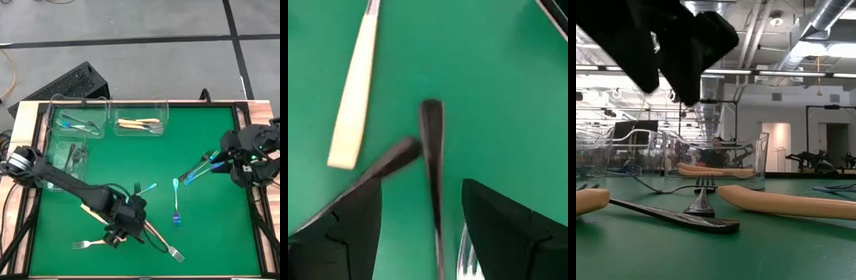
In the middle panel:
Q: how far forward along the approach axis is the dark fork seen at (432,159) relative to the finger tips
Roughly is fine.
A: Roughly 0.07 metres ahead of the tips.
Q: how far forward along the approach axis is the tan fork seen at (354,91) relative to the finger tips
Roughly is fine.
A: Roughly 0.08 metres ahead of the tips.
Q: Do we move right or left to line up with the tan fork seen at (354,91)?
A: The answer is left.
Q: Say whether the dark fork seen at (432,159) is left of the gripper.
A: No
